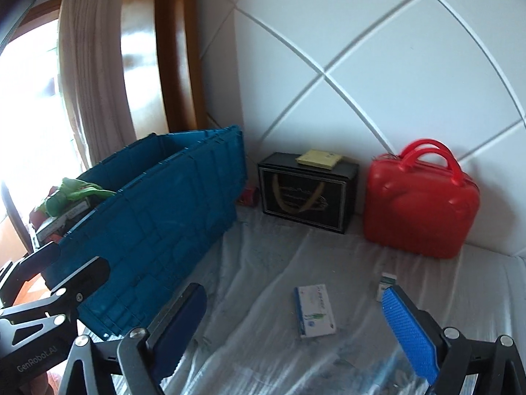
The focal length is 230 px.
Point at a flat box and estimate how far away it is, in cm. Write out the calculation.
Pixel: (314, 310)
Edge pixels: (297, 313), (332, 308)
Apparent span = √((332 − 297)² + (313 − 308)²) = 35 px
Physical span ≈ 6.9 cm
Depth = focal length × physical span ÷ apparent span = 230 × 6.9 ÷ 35 = 45.3 cm
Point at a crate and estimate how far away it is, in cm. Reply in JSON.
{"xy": [153, 209], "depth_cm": 34.1}
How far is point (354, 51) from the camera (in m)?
0.44
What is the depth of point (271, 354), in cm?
36.7
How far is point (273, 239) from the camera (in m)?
0.63
